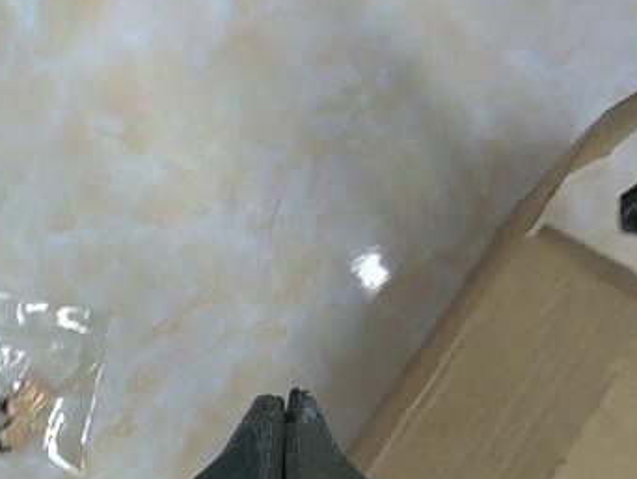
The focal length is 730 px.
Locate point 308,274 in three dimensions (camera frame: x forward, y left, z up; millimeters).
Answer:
(327, 5, -16)

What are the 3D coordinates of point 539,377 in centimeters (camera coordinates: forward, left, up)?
(24.3, -7.4, -4.6)

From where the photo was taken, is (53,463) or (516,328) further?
(53,463)

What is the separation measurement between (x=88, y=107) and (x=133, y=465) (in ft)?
0.51

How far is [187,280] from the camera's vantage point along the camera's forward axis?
315mm

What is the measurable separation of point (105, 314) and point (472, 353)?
155 mm

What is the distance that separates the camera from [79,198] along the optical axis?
312 mm

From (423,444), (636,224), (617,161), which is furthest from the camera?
(617,161)

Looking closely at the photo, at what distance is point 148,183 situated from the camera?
1.049 ft

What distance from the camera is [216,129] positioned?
0.33 m

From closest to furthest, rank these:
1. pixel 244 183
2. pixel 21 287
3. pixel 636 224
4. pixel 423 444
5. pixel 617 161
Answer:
pixel 423 444, pixel 636 224, pixel 21 287, pixel 244 183, pixel 617 161

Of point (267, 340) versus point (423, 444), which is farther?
point (267, 340)

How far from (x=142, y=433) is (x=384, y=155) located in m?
0.17

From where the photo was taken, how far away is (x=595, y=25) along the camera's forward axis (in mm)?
383

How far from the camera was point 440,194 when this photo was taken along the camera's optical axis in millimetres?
348

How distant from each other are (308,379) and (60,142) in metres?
0.15

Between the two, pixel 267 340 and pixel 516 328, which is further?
pixel 267 340

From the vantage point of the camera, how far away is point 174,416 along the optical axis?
0.30m

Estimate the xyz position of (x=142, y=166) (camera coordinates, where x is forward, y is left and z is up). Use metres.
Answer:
(0.321, 0.077, 0.031)

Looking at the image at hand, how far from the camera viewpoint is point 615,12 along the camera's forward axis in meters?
0.39

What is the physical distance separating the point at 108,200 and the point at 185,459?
0.382 ft

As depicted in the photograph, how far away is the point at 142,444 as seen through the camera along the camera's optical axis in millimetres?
298

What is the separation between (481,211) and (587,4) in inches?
4.87
